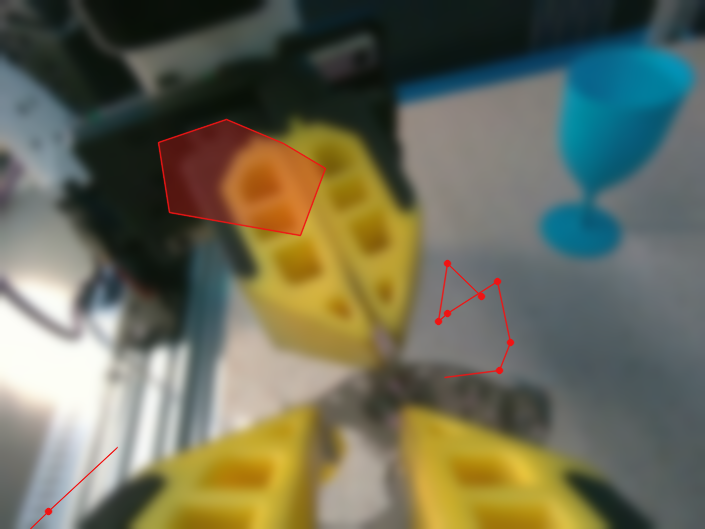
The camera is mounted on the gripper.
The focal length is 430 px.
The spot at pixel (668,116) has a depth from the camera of 30.1 cm.
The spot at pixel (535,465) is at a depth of 6.5 cm.
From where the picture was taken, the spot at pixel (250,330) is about 43.4 cm away.
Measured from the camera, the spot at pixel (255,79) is 12.8 cm away.
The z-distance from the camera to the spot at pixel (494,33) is 66.1 cm.
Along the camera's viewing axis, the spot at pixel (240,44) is 13.8 cm out.
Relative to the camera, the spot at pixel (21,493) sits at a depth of 36.7 cm.
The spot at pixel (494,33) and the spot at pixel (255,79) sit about 66.2 cm from each other.
